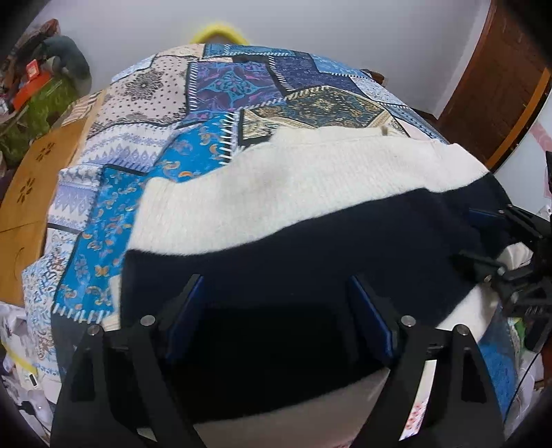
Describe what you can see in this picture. A large, loosely bunched black and cream fabric lies on a blue and white patterned patchwork cloth, with dark gripper parts visible at the bottom and right edges.
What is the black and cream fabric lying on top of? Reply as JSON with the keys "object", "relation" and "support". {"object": "black and cream fabric", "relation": "on", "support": "blue and white patterned patchwork cloth"}
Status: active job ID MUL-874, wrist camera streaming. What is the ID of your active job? MUL-874
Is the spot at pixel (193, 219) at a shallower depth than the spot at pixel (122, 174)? Yes.
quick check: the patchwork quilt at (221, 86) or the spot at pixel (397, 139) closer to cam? spot at pixel (397, 139)
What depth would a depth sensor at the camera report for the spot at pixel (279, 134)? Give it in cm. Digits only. 18.5
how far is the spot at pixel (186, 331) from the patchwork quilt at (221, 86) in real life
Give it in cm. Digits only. 43.1
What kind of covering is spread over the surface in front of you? A patterned patchwork cloth
